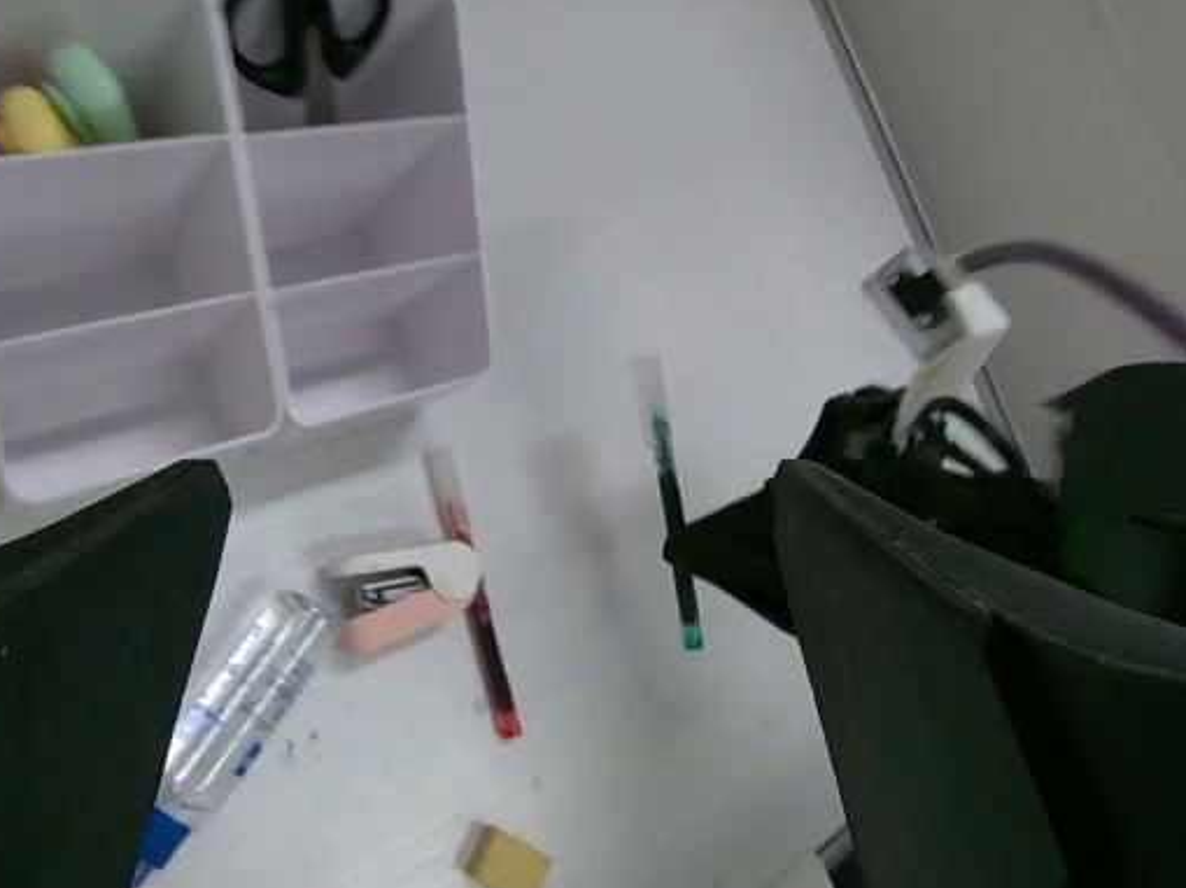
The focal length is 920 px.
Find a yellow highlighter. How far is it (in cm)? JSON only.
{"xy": [26, 122], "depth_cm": 28.0}
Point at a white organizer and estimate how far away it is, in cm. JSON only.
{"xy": [229, 341], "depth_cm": 35.5}
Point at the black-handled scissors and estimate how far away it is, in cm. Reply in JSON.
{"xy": [306, 3], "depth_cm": 32.2}
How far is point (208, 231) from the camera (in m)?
0.345
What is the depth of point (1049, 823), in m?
0.072
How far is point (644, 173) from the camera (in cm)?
56.7
